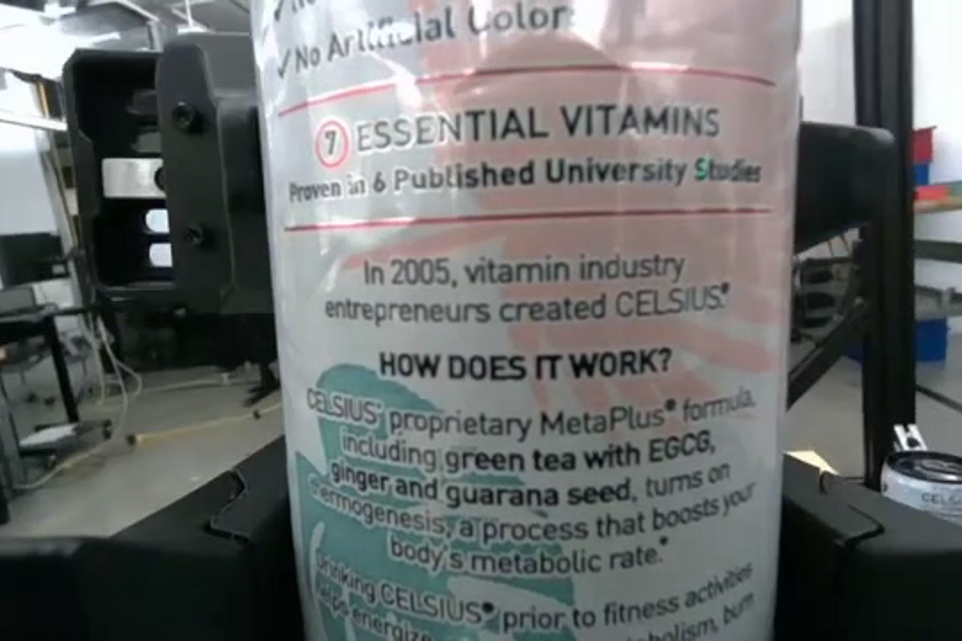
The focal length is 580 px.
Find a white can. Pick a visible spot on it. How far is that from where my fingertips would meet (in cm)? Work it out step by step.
Where the fingertips would meet: at (508, 426), depth ≈ 11.0 cm
White can: at (529, 150), depth ≈ 4.7 cm
Forward = object depth − fingertip depth = 4.7 − 11.0 = -6.3 cm
Right of the fingertips ≈ -0.4 cm
Down from the fingertips ≈ -3.3 cm
Straight-line distance = √(forward² + right² + down²) = √((-6.3)² + (-0.4)² + (-3.3)²) = 7.1 cm
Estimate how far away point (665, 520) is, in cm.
5.2
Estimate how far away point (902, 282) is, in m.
0.572
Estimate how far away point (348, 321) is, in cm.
5.4
